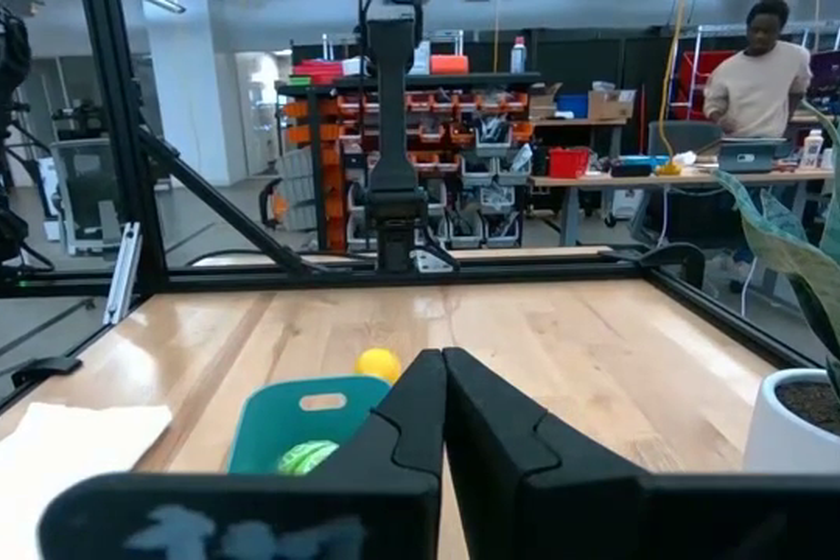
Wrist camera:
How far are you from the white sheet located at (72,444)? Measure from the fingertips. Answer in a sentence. From the fingertips, the distance to the white sheet located at (72,444) comes to 386 mm.
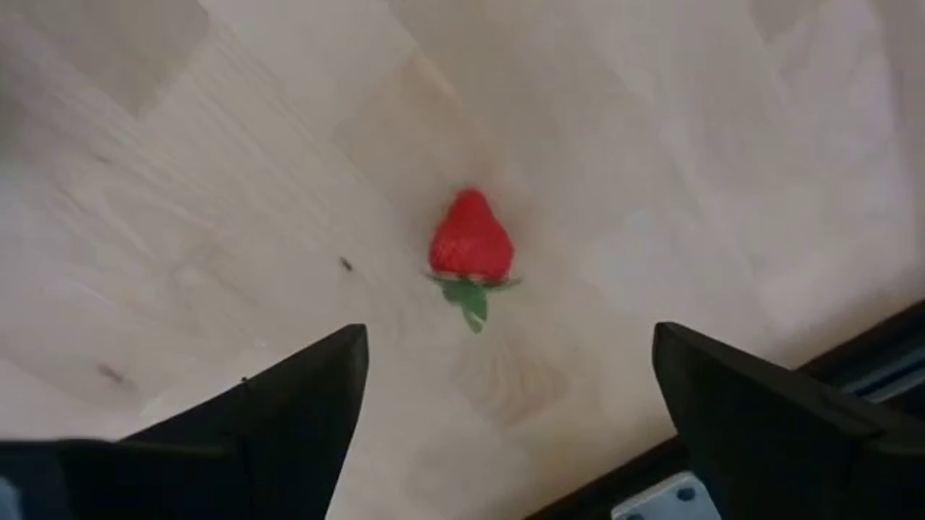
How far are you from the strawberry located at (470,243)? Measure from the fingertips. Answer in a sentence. From the fingertips, the distance to the strawberry located at (470,243) comes to 66 mm.
